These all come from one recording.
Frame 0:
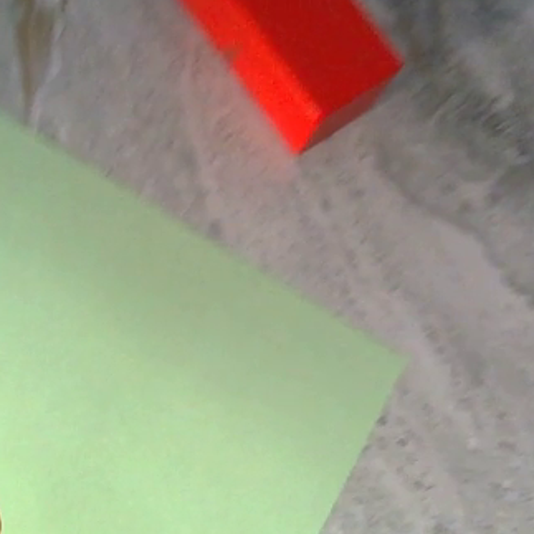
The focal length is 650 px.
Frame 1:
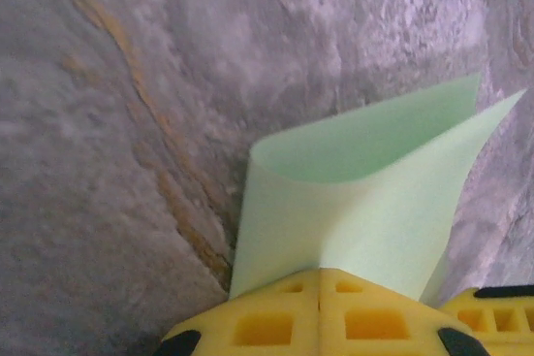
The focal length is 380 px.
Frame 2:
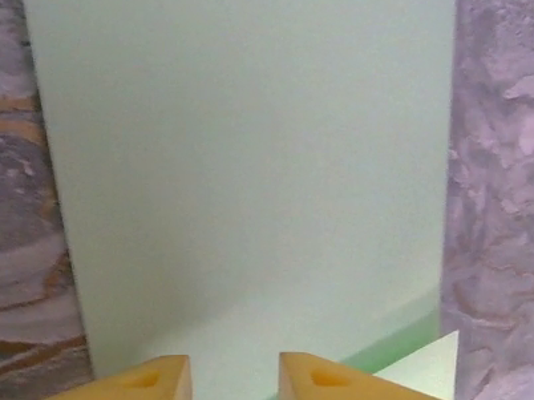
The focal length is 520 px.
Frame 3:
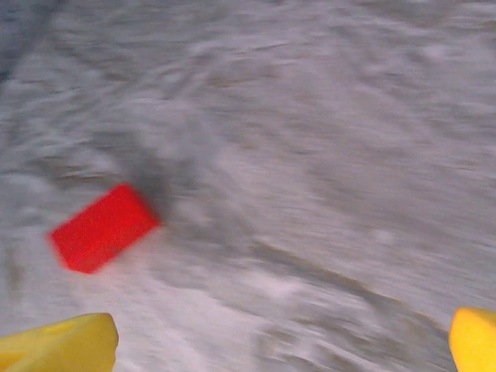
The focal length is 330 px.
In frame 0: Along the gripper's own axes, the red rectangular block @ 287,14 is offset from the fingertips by 0.008 meters to the left, 0.058 meters up and 0.106 meters forward.
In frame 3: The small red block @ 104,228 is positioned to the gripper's left.
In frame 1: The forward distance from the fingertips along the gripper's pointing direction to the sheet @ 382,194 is 0.016 meters.
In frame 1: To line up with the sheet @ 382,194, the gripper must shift right.
